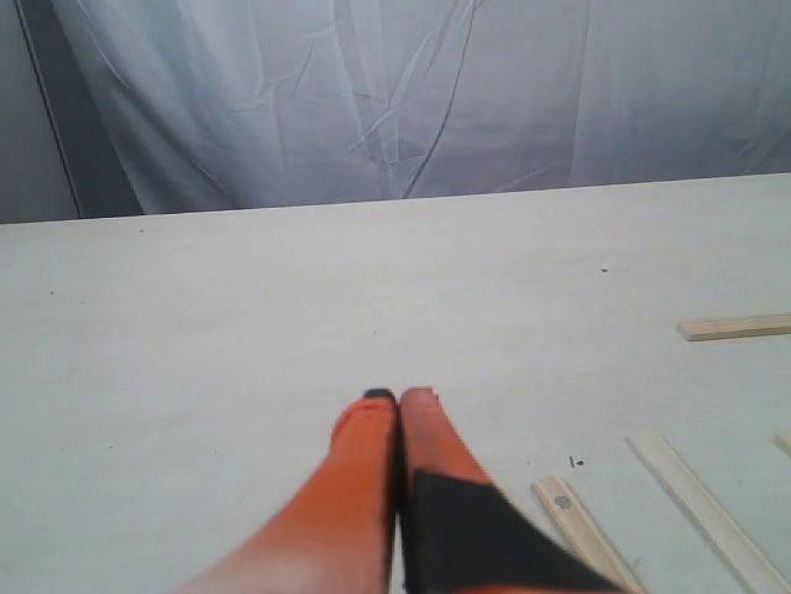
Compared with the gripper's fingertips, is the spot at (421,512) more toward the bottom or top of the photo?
The spot at (421,512) is nearer the bottom of the photo than the gripper's fingertips.

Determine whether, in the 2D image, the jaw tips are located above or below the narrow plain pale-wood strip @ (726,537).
The jaw tips appear above the narrow plain pale-wood strip @ (726,537) in the 2D image.

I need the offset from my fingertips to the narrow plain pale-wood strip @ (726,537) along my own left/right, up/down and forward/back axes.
Go 0.166 metres to the right, 0.164 metres down and 0.143 metres forward.

